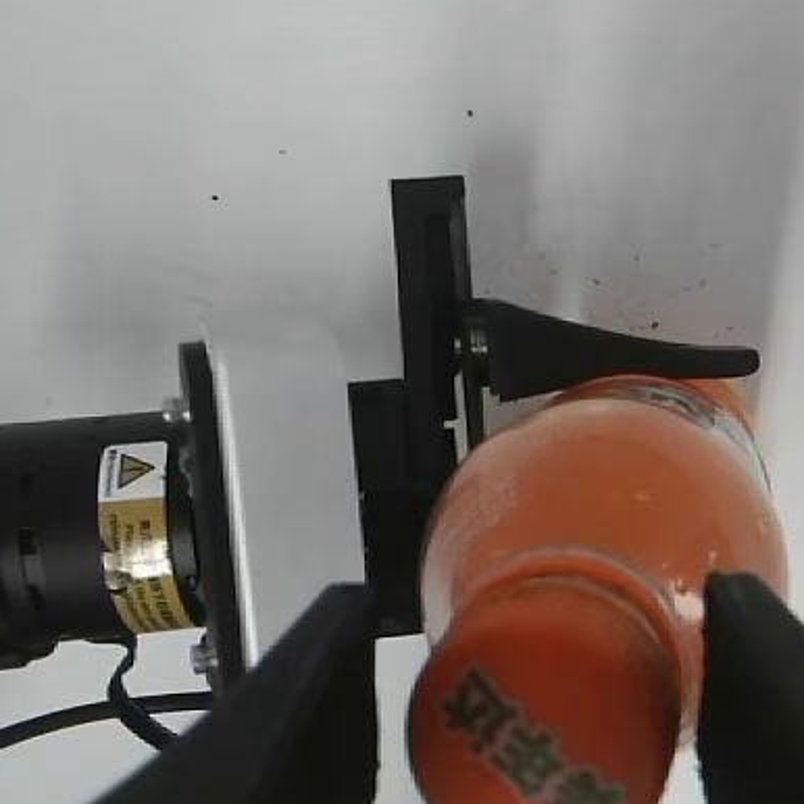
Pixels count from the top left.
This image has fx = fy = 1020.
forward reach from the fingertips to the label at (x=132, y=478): 0.10 metres
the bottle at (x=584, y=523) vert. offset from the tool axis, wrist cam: up 0.01 metres
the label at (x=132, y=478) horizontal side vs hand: left
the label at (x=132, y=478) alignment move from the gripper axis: left 0.09 metres / down 0.03 metres
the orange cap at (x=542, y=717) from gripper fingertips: 0.02 metres
